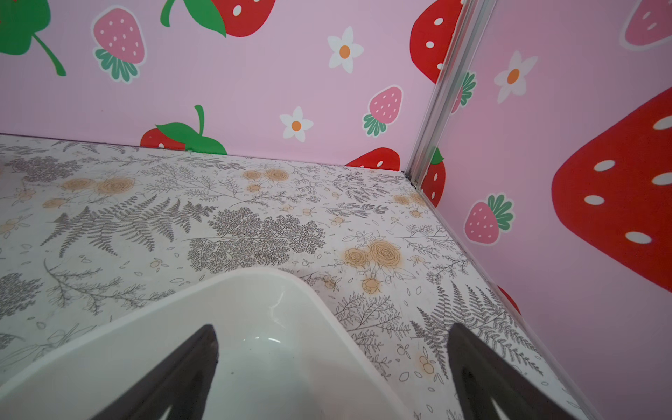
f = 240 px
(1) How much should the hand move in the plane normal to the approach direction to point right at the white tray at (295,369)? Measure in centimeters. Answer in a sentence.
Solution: The in-plane displacement from the gripper axis to the white tray at (295,369) amounts to 2.6 cm to the left and 9.3 cm down.
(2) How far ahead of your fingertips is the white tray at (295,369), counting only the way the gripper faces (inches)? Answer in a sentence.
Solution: Depth-wise, along the approach, the white tray at (295,369) lies in front of the fingers by 1.7 in.
